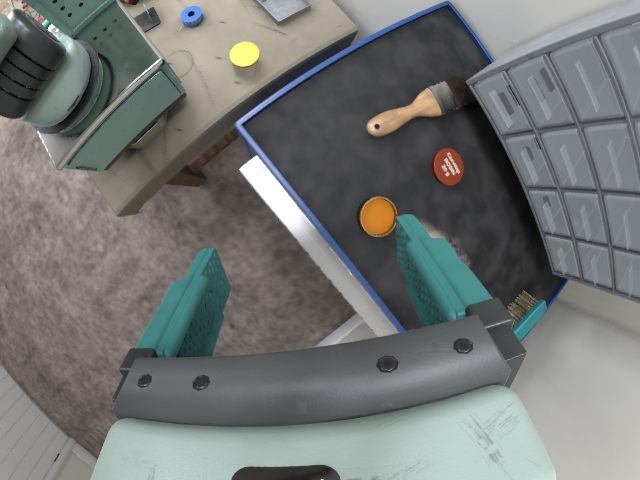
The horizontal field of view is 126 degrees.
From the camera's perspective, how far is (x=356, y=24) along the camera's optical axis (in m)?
0.653

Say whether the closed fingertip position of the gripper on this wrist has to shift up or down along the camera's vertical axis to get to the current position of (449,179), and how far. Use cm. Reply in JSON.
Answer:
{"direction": "up", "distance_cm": 10.4}

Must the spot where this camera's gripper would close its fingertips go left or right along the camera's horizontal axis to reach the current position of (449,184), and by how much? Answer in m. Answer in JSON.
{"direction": "right", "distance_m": 0.211}

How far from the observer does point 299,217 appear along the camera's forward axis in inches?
16.94

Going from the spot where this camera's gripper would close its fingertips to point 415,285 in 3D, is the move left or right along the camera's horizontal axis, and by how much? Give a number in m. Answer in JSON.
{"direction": "right", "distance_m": 0.048}

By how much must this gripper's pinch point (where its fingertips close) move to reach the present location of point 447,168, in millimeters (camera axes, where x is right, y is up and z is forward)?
(207, 120, 266)

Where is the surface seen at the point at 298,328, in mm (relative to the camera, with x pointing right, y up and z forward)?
(-111, -456, 1449)

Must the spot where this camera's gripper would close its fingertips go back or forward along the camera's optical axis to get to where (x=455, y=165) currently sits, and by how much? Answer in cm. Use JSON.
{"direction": "forward", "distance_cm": 26.8}

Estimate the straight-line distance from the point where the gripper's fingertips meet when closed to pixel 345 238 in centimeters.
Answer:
26.5

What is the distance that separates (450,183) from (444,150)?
5.3 centimetres

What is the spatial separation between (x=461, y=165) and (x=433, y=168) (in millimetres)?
55

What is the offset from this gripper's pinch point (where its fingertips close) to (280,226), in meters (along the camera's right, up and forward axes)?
(-0.178, 0.071, 1.199)

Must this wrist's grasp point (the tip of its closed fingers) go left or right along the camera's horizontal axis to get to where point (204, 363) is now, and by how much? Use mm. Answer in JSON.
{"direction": "left", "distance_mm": 23}

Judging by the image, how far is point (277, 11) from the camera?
562mm

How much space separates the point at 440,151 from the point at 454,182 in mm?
55

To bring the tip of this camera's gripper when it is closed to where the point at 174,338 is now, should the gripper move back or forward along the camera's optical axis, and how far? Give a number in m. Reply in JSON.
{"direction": "back", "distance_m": 0.064}

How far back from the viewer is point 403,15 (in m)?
0.501

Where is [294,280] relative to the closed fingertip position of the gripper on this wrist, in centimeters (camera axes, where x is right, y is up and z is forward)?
(-11.8, -19.0, 125.2)

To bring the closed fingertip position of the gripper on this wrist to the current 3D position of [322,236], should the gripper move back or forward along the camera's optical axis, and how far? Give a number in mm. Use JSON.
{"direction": "forward", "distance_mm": 276}

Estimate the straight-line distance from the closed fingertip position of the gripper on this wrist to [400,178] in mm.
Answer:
309
